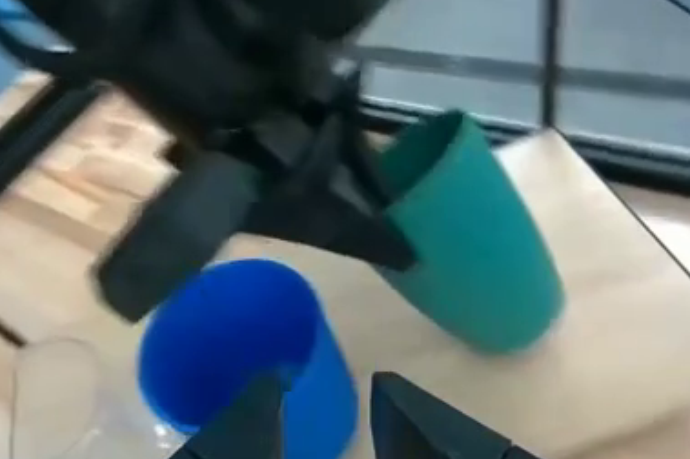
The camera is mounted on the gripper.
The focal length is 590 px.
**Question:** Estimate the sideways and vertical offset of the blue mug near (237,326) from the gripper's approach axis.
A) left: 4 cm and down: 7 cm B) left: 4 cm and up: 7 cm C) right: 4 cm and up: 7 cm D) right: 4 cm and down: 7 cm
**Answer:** A

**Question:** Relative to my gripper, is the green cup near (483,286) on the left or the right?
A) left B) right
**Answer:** B

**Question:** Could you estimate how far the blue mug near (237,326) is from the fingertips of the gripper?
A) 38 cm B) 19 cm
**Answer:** B

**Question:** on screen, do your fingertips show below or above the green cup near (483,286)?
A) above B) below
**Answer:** B

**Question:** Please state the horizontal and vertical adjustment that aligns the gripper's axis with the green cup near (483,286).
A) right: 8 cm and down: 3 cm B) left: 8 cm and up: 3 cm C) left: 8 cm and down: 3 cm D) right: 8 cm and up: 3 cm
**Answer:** A

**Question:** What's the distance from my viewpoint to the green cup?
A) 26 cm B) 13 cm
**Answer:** A

